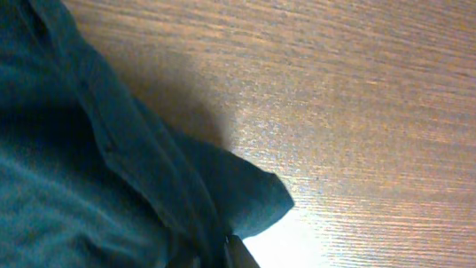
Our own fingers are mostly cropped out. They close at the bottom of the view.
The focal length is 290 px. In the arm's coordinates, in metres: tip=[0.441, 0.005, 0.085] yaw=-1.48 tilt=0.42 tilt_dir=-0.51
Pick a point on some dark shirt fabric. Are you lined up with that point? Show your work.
Dark shirt fabric: at (75, 186)
Going straight down, the gripper lands at: (177, 201)
Gap right in the image ~ -0.056 m
Gap up in the image ~ 0.015 m
Image right, in the arm's axes = (cos(yaw), sin(yaw)) = (cos(-1.48), sin(-1.48)) = (0.091, -0.996)
Image up, in the arm's axes = (-sin(yaw), cos(yaw)) = (0.996, 0.091)
Move = gap right * image right + gap up * image up = -0.056 * (0.091, -0.996) + 0.015 * (0.996, 0.091) = (0.010, 0.057) m
New position = tip + move = (0.441, 0.005) + (0.010, 0.057) = (0.451, 0.062) m
Length of the move = sqrt(0.010**2 + 0.057**2) = 0.058 m
Lined up (within 0.02 m)? 0.058 >= 0.02, so no
